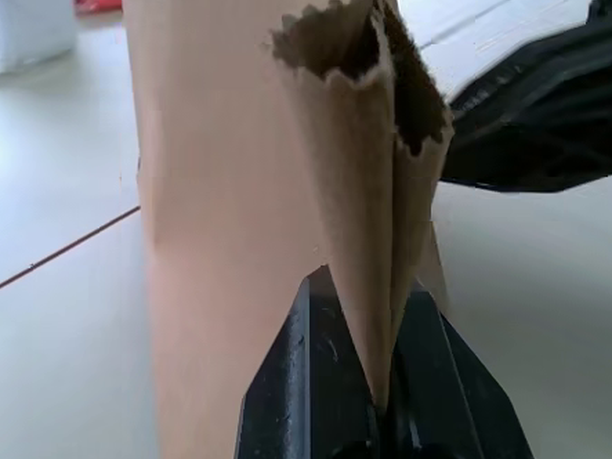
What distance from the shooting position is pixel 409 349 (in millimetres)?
65

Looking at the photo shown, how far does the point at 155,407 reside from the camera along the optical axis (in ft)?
0.593

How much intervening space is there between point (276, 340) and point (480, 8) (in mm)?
463

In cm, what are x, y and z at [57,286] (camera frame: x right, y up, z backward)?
(-10.3, -2.4, -22.2)

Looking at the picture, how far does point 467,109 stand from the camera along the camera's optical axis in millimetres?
123

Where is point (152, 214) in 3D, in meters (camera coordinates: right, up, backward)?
(-0.060, 0.006, -0.213)

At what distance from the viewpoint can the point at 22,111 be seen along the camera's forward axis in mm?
323

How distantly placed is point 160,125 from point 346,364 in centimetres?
14.5

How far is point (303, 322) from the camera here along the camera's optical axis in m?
0.069

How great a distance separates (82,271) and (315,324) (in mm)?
187

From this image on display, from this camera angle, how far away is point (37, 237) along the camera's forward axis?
0.793ft

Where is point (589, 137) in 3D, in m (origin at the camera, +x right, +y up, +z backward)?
(0.059, 0.019, -0.114)

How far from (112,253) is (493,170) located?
171 mm

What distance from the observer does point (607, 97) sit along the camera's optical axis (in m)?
0.110

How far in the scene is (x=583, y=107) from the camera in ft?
0.363

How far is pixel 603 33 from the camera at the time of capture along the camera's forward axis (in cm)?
11.4

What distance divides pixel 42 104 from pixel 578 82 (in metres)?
0.310

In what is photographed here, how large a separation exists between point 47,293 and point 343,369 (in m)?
0.191
